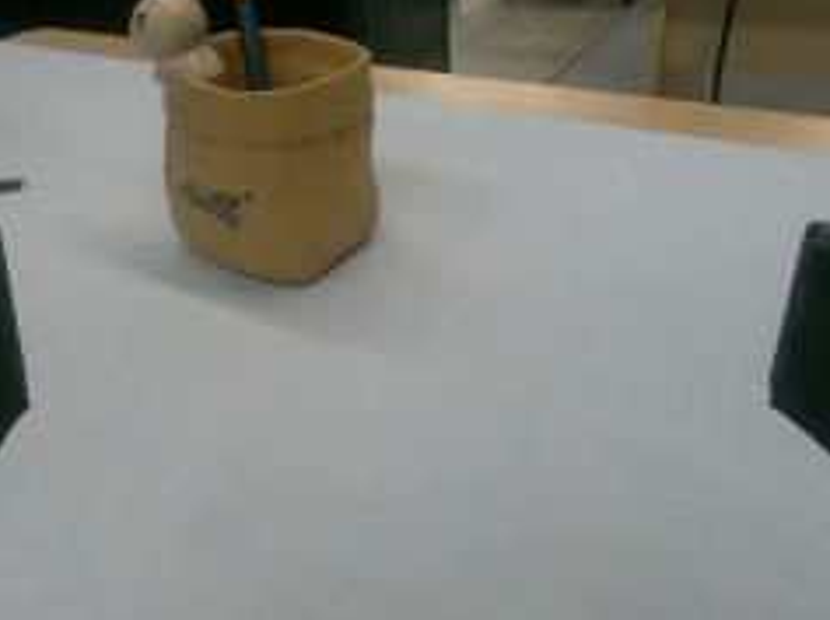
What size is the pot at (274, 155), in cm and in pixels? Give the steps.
True span ≈ 7.7 cm
Edges: (166, 155), (369, 155)
Span in pixels = 369 - 166 = 203 px
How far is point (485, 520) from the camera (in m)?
0.191
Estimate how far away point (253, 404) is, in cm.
23.5
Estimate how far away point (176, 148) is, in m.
0.283
